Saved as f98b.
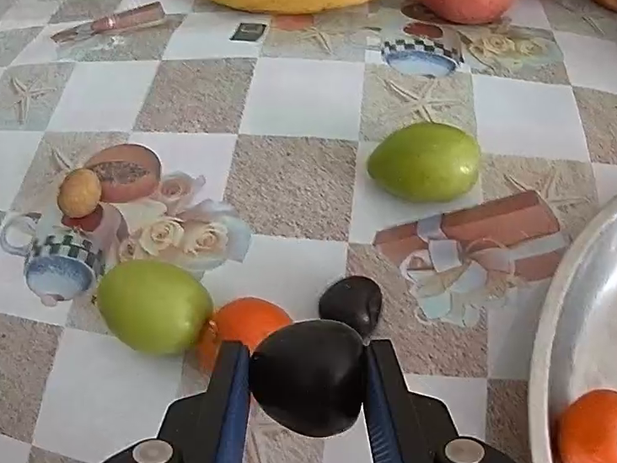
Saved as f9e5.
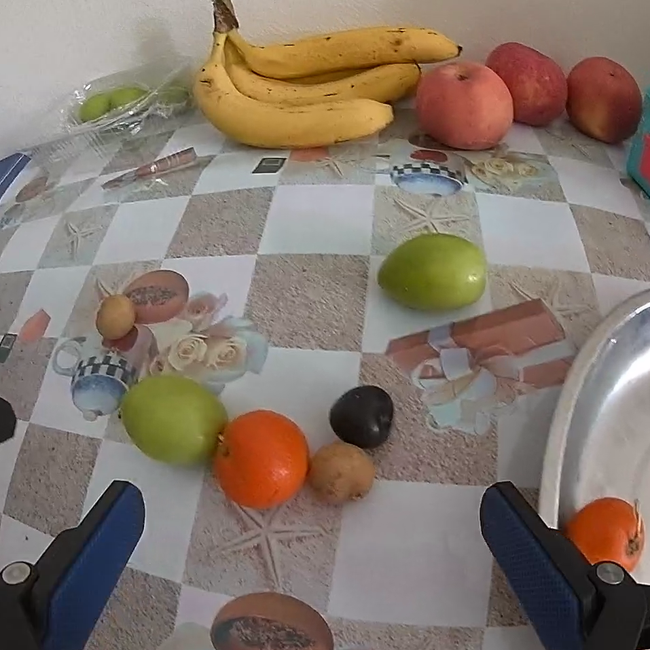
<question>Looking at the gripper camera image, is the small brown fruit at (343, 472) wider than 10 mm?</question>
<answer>Yep.</answer>
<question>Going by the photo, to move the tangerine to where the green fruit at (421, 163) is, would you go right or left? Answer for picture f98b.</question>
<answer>Right.</answer>
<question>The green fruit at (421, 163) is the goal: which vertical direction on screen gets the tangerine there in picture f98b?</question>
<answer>Up.</answer>
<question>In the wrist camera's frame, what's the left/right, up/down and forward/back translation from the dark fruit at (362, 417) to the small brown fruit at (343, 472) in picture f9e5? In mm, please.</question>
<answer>Left by 8 mm, then down by 19 mm, then back by 12 mm.</answer>
